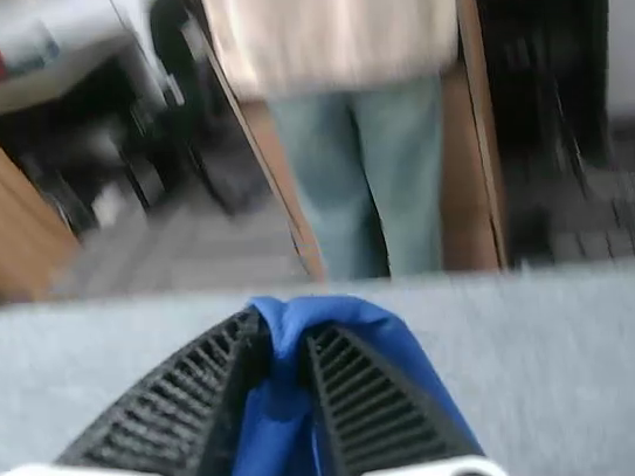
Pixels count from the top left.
the point at x=385, y=380 distance from lens: 0.101m
the point at x=191, y=333 distance from lens: 0.567m
the point at x=109, y=195 distance from lens: 2.154m
the point at x=504, y=242 distance from lens: 1.191m
the point at x=336, y=209 distance from lens: 1.069m
the point at x=356, y=85 distance from lens: 0.863m
the point at x=561, y=423 camera depth: 0.375m
